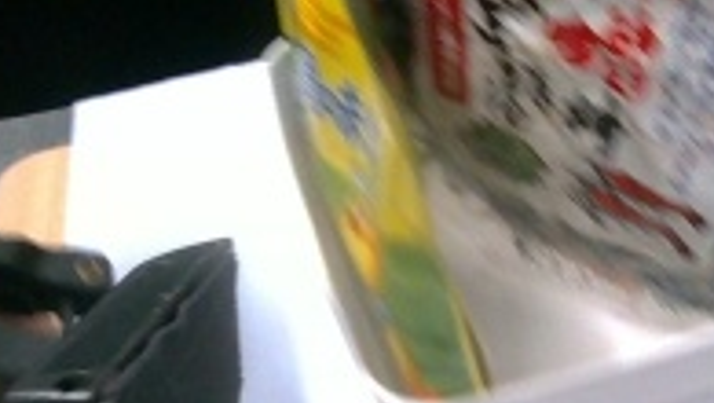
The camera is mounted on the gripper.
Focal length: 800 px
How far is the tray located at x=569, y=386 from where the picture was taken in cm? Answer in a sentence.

In this image, the depth of the tray located at x=569, y=386 is roughly 21.1 centimeters.

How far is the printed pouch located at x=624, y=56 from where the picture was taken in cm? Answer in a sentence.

In this image, the depth of the printed pouch located at x=624, y=56 is roughly 18.6 centimeters.

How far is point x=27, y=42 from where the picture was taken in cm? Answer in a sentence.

In this image, the depth of point x=27, y=42 is roughly 125.7 centimeters.

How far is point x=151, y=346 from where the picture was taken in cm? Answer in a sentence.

In this image, the depth of point x=151, y=346 is roughly 7.5 centimeters.

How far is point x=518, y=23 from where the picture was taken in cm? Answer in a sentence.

In this image, the depth of point x=518, y=23 is roughly 19.9 centimeters.

